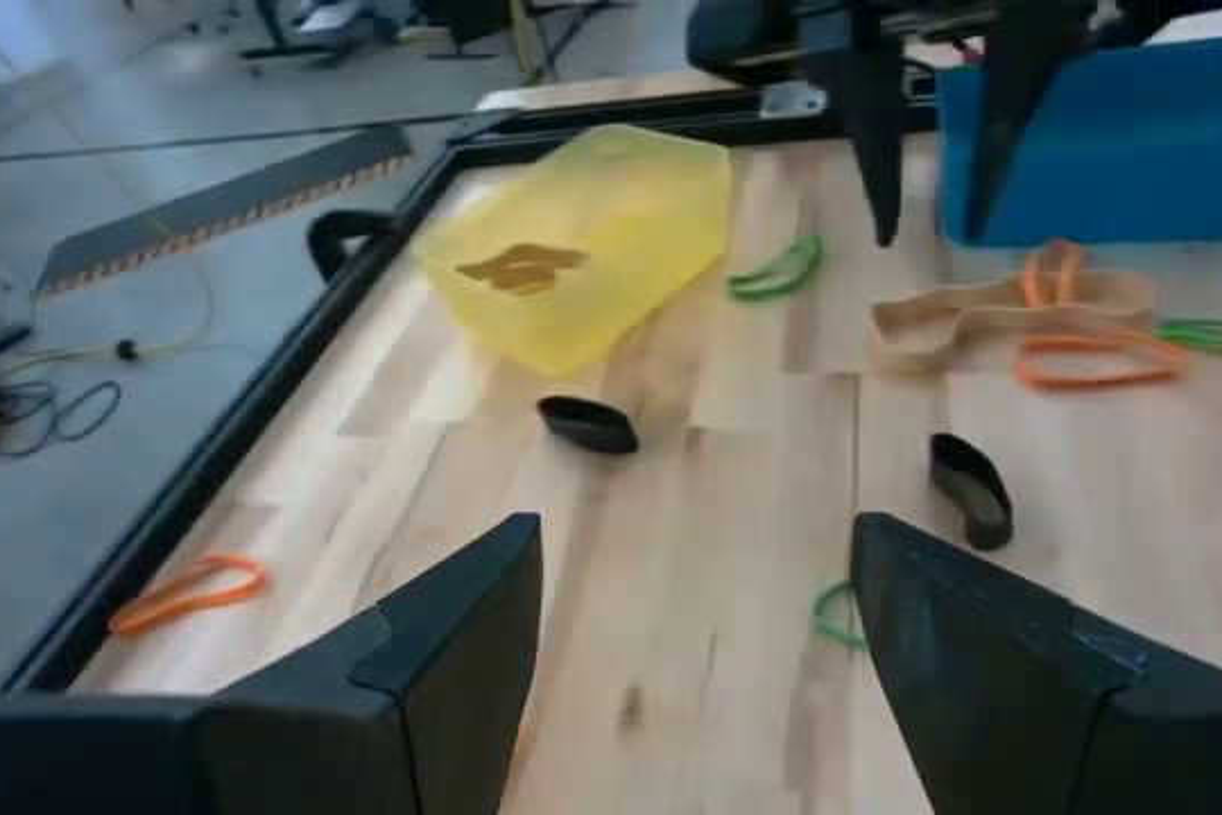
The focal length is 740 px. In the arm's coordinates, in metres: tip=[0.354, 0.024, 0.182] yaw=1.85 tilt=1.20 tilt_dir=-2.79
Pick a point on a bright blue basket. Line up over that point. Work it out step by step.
Bright blue basket: pixel (1193, 168)
Spot straight below the gripper: below the image
Offset right in the image ≈ 0.277 m
Offset up in the image ≈ 0.318 m
Image right, in the arm's axes = (cos(yaw), sin(yaw)) = (cos(1.85), sin(1.85)) = (-0.276, 0.961)
Image up, in the arm's axes = (-sin(yaw), cos(yaw)) = (-0.961, -0.276)
Move = offset right × image right + offset up × image up = 0.277 × (-0.276, 0.961) + 0.318 × (-0.961, -0.276) = (-0.382, 0.178) m
Target = tip + move = (0.354, 0.024) + (-0.382, 0.178) = (-0.028, 0.202) m
Distance to move = √((-0.382)² + 0.178²) = 0.421 m
Lined up before the move (within 0.02 m)? 0.421 ≥ 0.02, so no
